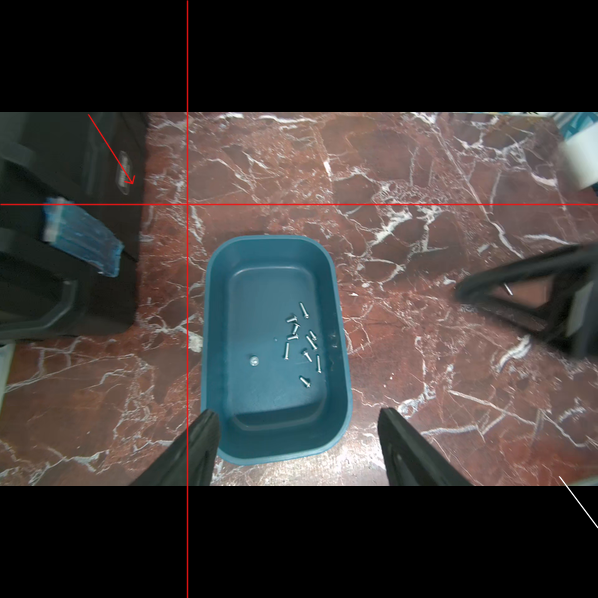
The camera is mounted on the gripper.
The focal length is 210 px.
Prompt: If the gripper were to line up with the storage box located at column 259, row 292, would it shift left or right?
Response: left

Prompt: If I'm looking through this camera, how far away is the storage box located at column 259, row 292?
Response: 0.322m

